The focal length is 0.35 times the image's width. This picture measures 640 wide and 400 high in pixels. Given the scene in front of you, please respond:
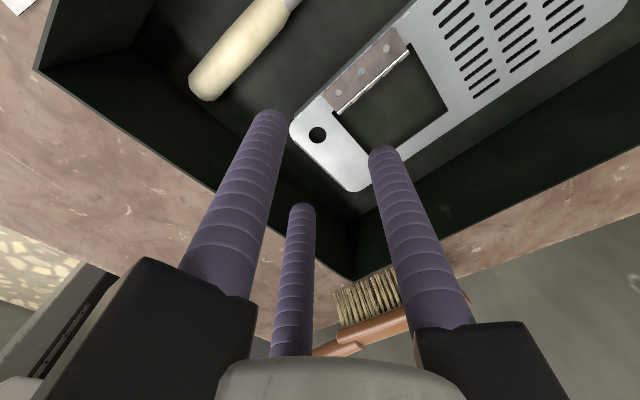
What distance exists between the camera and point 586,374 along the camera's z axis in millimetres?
744

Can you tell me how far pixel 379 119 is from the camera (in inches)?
7.31

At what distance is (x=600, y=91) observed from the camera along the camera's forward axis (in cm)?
15.7

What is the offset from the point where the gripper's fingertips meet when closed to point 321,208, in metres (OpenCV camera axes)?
(0.002, 0.029, 0.096)

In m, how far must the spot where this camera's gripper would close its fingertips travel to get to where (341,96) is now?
0.056

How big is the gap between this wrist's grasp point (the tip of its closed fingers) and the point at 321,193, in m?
0.090

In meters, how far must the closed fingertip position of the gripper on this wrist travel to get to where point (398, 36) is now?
0.089

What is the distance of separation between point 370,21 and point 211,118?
0.404 ft

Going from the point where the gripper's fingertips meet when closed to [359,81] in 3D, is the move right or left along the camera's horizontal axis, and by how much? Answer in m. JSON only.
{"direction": "right", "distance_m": 0.026}

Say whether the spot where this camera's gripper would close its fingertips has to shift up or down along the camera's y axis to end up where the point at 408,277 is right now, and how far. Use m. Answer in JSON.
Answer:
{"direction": "down", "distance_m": 0.043}

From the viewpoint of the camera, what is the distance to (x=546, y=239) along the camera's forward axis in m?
0.284

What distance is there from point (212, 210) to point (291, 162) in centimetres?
14.7

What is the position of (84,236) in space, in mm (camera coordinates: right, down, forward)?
(-249, 39, 258)

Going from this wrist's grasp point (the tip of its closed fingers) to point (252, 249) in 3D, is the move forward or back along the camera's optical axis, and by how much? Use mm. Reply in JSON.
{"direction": "back", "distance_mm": 81}

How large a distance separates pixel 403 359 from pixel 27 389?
1.122m

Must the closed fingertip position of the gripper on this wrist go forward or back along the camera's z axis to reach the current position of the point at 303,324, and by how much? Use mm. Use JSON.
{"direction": "back", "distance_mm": 41}

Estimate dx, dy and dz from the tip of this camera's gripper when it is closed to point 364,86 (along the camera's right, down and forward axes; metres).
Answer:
(0.030, -0.054, 0.021)

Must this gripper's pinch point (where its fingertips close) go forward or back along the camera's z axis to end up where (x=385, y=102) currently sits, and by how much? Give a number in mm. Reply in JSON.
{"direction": "forward", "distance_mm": 38}

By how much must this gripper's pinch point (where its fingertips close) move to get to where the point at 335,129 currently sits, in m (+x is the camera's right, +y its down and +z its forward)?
(0.012, -0.031, 0.040)

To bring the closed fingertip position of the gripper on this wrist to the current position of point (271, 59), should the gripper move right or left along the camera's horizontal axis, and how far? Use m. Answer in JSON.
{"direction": "left", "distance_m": 0.031}
